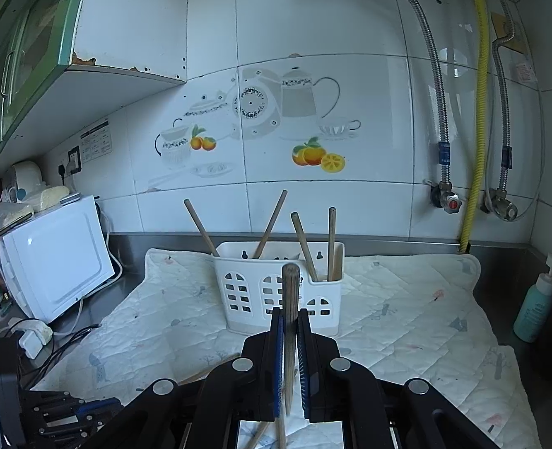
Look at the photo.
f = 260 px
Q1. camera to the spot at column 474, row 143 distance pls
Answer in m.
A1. about 0.363 m

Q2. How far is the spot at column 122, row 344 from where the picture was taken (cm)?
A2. about 36.8 cm

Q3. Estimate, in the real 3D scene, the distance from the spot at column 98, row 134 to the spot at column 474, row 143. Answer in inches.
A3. about 37.3 in

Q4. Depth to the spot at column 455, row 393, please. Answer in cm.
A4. about 21.4 cm

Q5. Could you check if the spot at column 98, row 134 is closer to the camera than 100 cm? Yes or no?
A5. yes

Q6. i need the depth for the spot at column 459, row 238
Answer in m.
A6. about 0.426 m

